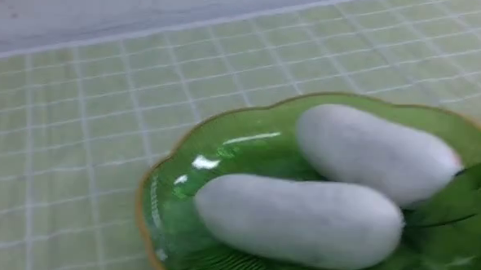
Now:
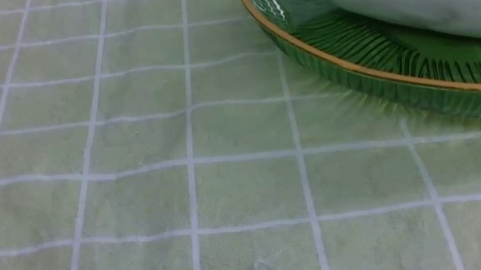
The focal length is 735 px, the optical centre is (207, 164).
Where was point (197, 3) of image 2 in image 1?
[111, 241]
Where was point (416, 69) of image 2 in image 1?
out of view
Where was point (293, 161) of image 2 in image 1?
out of view
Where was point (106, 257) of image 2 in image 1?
out of view
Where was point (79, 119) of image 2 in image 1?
out of view
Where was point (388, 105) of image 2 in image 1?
out of view
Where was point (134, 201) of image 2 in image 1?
out of view
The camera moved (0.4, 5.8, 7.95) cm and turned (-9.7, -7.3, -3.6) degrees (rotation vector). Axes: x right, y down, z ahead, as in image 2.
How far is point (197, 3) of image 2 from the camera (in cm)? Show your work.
Match in image 1: (111, 241)
Lens distortion: small
Without the rotation = (111, 241) rotated by (9.7, 7.3, 3.6) degrees = (205, 113)
Shift in y = 113 - 3 = 110 px
Pixels from centre = 113 - 164 = -51 px
Depth = (focal length * move down - pixels from centre * move ahead) / shift = (735 * 5.8 - (-51) * 7.95) / 110 = (4263 - (-405.45)) / 110 = 4668.45 / 110 = 42.4 cm
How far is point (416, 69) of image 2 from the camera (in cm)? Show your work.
Match in image 1: out of view, so can't triangulate
Estimated depth: about 35.7 cm
